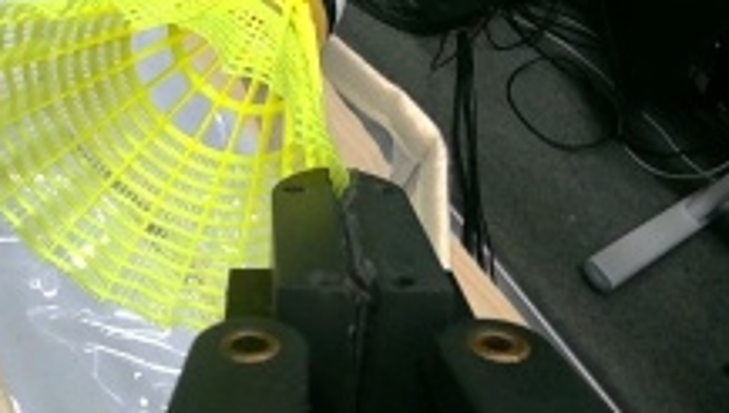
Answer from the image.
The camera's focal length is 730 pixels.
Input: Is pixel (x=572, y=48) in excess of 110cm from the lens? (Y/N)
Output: Y
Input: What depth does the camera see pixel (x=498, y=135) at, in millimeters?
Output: 1508mm
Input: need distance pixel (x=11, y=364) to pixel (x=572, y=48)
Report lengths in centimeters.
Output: 167.0cm
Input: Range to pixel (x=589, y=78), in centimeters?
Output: 173.3cm
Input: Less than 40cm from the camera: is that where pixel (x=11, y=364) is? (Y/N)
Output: Y
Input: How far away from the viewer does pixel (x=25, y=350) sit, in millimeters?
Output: 299mm
